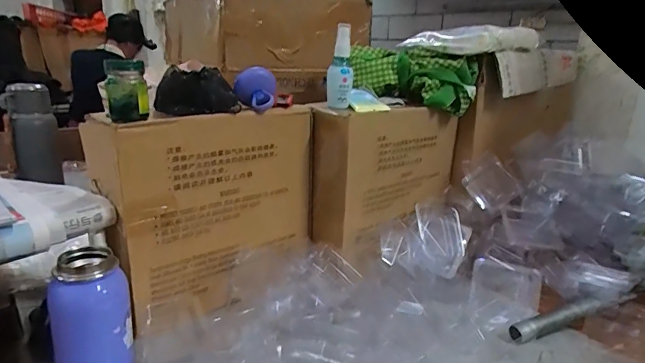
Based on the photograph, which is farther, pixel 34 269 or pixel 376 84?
pixel 376 84

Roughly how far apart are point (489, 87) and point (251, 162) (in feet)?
1.487

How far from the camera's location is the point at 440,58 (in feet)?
2.446

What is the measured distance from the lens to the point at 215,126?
56.8 cm

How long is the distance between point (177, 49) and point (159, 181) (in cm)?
71.0

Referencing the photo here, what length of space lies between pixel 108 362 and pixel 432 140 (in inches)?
22.83

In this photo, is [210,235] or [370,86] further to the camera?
[370,86]

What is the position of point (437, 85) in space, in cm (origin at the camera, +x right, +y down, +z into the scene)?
(19.0, -15.8, 73.6)

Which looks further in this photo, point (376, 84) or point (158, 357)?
point (376, 84)

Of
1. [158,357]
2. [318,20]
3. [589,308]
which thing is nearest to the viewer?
[158,357]

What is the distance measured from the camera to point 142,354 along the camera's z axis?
551 millimetres

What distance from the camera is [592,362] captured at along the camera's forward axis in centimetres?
55.5

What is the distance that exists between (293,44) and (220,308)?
0.504 meters

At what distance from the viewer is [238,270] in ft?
2.099

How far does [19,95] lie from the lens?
0.844 metres

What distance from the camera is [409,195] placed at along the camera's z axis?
0.772 meters

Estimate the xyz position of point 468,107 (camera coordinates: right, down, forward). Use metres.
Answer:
(0.252, -0.128, 0.768)

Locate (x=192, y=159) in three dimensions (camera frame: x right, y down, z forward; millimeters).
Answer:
(-161, -27, 554)

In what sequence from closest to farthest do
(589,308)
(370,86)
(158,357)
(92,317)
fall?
1. (92,317)
2. (158,357)
3. (589,308)
4. (370,86)

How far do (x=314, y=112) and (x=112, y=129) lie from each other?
0.290 meters

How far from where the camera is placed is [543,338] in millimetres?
594

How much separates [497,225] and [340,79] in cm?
34.8

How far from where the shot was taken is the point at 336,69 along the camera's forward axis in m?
0.666
